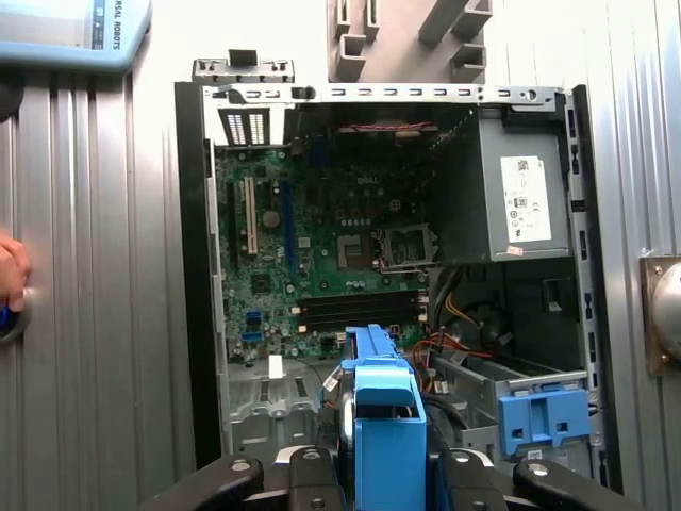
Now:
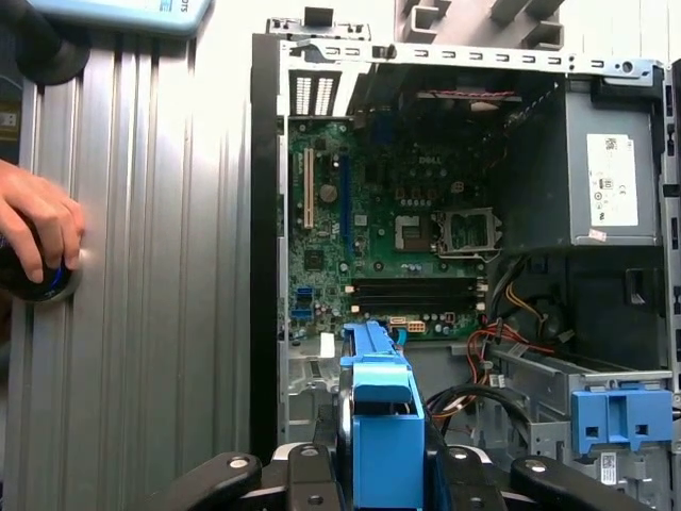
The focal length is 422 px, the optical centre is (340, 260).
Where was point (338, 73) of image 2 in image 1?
[267, 110]
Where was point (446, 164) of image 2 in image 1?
[383, 183]
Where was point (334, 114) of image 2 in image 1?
[272, 142]
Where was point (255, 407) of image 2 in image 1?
[198, 437]
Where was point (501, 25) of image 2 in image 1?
[430, 46]
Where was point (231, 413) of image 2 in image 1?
[189, 437]
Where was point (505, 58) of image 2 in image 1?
[418, 92]
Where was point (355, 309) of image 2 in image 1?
[303, 329]
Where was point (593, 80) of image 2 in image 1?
[502, 107]
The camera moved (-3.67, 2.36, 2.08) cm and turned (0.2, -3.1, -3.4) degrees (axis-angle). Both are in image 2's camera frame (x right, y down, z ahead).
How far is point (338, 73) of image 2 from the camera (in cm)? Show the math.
Match in image 1: (267, 110)
Lens distortion: small
With the camera's turn undone = (267, 110) rotated by (-0.2, 3.1, 3.4) degrees = (299, 109)
Parallax in x = 299 - 338 = -39 px
Pixels from centre = 299 - 340 = -41 px
Depth = (focal length * move right - pixels from centre * move ahead) / parallax = (422 * (-3.67) - (-41) * 2.08) / (-39) = (-1548.74 - (-85.28)) / (-39) = -1463.46 / (-39) = 37.5 cm
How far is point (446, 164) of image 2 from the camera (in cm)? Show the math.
Match in image 1: (383, 183)
Lens distortion: small
With the camera's turn undone = (383, 183) rotated by (-0.2, 3.1, 3.4) degrees = (411, 187)
Parallax in x = 411 - 446 = -35 px
Pixels from centre = 411 - 340 = 71 px
Depth = (focal length * move right - pixels from centre * move ahead) / parallax = (422 * (-3.67) - 71 * 2.08) / (-35) = (-1548.74 - 147.68) / (-35) = -1696.42 / (-35) = 48.5 cm
